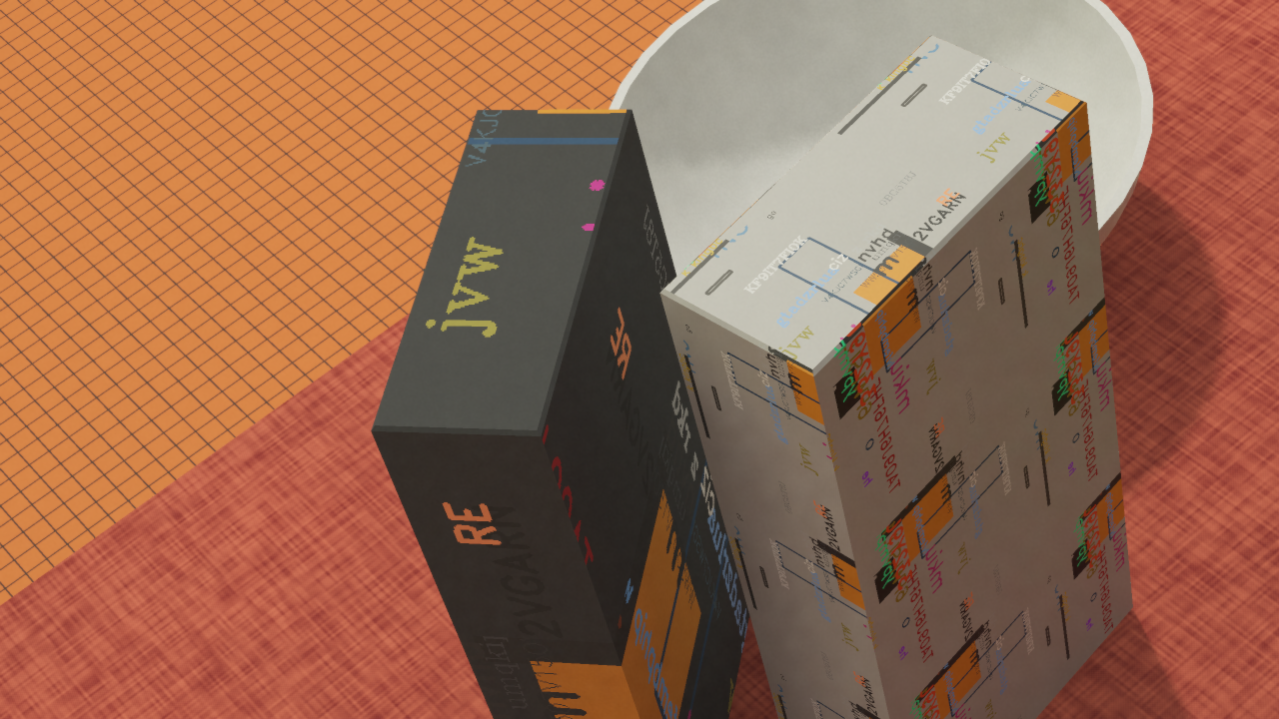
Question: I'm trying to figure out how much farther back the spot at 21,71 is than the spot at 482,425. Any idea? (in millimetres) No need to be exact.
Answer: 1504

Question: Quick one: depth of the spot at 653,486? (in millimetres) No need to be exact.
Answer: 574

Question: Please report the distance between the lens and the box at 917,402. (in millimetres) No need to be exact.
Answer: 518

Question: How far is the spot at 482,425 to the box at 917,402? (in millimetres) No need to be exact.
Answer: 88

